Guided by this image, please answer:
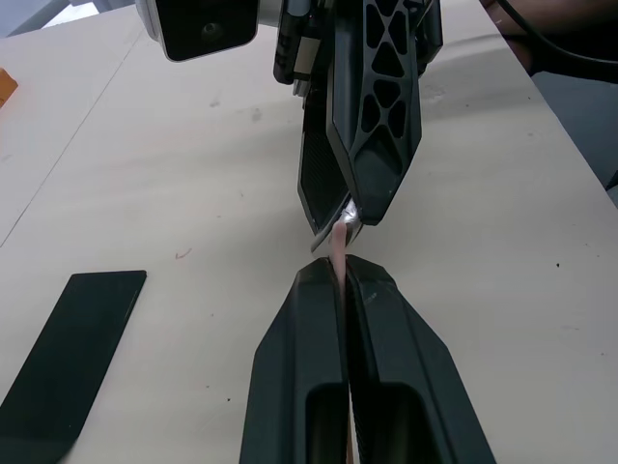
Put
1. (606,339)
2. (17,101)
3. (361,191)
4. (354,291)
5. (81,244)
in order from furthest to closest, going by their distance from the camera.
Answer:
(17,101) → (81,244) → (606,339) → (361,191) → (354,291)

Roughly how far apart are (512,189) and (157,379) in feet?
0.695

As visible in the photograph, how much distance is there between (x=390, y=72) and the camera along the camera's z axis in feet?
0.380

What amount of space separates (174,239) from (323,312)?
200mm

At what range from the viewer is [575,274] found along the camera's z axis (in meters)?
0.168

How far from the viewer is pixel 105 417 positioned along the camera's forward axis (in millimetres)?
179

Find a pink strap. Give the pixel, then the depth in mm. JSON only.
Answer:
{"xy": [339, 252], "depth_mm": 89}

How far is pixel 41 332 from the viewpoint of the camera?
0.728 ft

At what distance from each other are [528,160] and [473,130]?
43 mm

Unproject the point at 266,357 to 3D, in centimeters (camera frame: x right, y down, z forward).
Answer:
(-0.7, 2.2, 6.5)

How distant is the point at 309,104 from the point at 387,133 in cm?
6.8

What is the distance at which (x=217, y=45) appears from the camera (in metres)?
0.155

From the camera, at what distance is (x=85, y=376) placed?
0.194m

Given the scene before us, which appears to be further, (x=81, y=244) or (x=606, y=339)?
(x=81, y=244)

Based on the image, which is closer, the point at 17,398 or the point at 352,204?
the point at 352,204

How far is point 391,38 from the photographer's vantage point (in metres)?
0.116

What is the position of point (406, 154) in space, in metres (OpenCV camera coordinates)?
(0.030, -0.023, 0.111)

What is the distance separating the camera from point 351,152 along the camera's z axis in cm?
10.7
